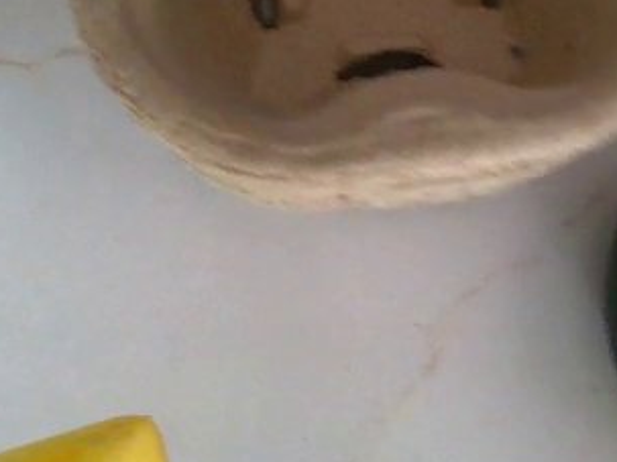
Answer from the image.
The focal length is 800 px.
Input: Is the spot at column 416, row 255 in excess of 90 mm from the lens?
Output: yes
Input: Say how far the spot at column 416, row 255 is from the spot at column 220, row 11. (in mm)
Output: approximately 86 mm
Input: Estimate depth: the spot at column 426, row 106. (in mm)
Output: approximately 124 mm
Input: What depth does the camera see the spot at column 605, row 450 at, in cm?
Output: approximately 20.5 cm
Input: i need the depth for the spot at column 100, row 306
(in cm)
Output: approximately 20.2 cm
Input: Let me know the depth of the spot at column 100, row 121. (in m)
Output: approximately 0.205 m
